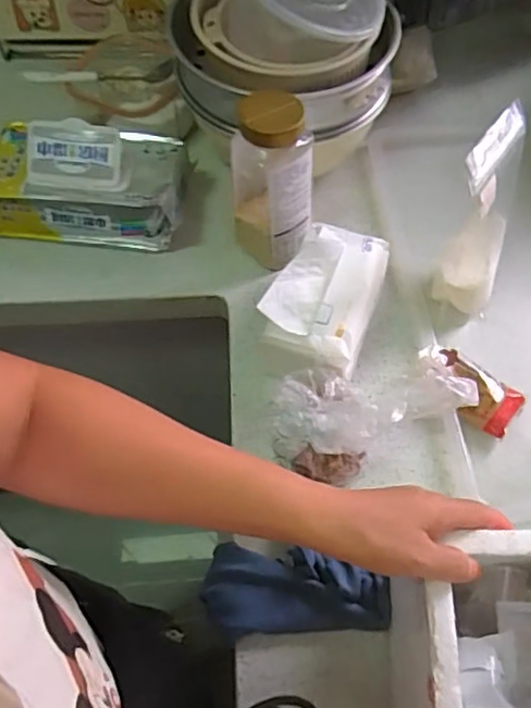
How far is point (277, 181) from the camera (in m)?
0.633
